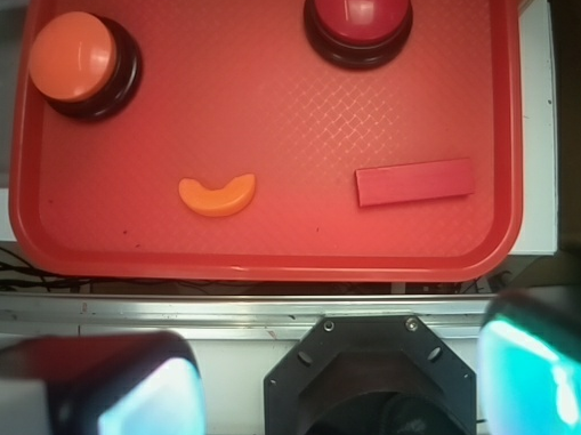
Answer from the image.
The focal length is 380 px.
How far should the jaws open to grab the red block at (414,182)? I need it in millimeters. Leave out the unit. 28
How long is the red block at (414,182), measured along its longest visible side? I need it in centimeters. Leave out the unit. 9.0
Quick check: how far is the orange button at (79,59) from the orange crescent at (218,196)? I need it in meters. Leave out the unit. 0.143
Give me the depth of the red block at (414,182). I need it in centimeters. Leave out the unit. 28.6
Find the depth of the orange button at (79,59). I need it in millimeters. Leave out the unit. 261
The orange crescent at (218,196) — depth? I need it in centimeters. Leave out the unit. 28.4
